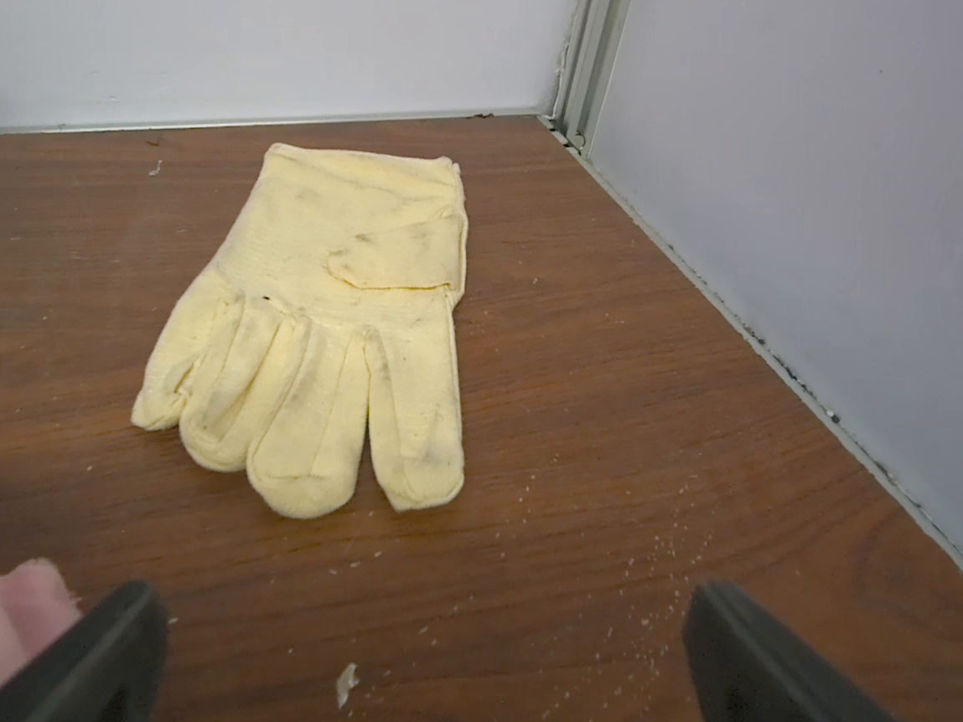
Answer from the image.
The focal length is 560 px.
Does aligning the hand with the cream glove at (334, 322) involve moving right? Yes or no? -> no
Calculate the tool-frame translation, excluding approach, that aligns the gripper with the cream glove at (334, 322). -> Shift 34 mm left and 44 mm down.
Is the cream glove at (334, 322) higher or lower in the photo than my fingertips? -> In the photo, the cream glove at (334, 322) appears higher than the fingertips.
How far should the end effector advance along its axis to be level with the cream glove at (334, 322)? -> Looks like 169 mm.
